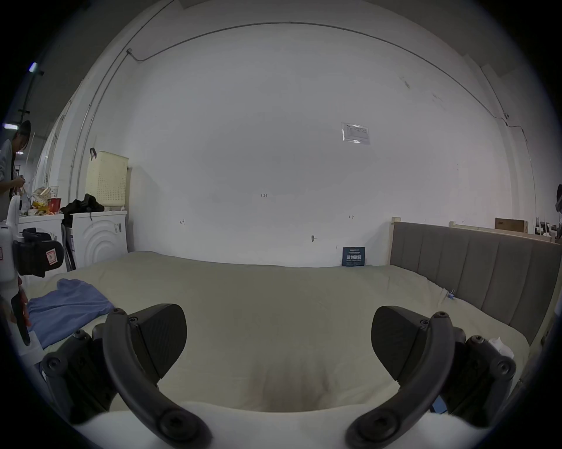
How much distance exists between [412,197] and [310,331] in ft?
4.15

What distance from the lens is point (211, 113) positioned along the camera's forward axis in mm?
1057

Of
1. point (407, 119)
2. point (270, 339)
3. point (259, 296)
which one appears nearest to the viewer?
point (270, 339)

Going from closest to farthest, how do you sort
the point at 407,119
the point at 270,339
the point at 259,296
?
1. the point at 270,339
2. the point at 259,296
3. the point at 407,119

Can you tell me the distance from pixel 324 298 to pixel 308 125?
109.4cm

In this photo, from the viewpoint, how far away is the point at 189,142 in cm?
107.9

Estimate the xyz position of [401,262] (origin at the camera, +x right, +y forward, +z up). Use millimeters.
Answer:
(759, 856, -237)

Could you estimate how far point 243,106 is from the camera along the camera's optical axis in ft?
3.44

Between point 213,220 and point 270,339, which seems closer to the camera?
point 270,339

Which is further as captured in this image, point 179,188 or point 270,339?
point 179,188

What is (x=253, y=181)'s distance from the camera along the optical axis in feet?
3.57

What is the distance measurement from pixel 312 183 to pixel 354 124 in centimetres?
58.9

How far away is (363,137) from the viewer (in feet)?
3.40

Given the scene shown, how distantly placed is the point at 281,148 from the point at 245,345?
110.4 cm

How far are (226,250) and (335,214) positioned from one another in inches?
31.07

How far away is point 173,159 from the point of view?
3.585 ft

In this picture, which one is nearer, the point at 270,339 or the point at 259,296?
the point at 270,339

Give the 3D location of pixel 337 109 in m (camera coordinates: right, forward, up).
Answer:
(0.429, 1.022, 0.882)

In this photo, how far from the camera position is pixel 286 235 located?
110.6 cm

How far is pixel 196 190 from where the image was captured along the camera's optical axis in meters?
1.10

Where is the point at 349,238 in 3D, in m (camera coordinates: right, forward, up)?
(0.476, 1.095, -0.097)

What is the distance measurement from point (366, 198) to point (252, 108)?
3.554 feet

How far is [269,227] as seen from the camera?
1106mm
